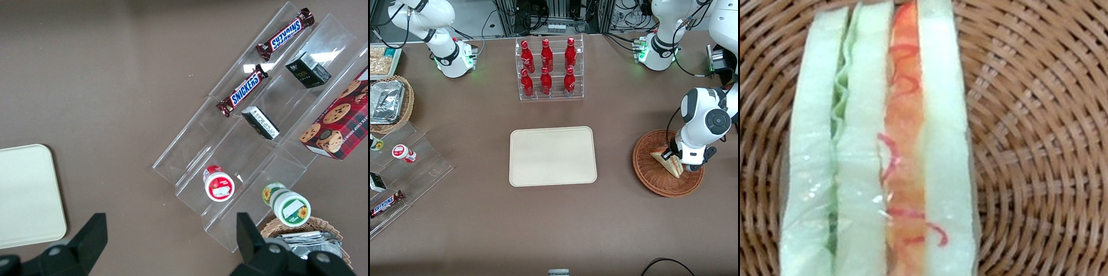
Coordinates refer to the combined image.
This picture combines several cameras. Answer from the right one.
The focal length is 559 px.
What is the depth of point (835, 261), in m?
0.13
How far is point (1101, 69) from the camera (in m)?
0.20
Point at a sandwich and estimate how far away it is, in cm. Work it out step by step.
Position in the image: (883, 259)
Edge pixels: (779, 253), (976, 253)
Apparent size = 976 - 779 = 197 px
True size ≈ 4.8 cm
Depth = focal length * true size / apparent size = 559 * 4.8 / 197 = 13.6 cm
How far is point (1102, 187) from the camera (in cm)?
21.2
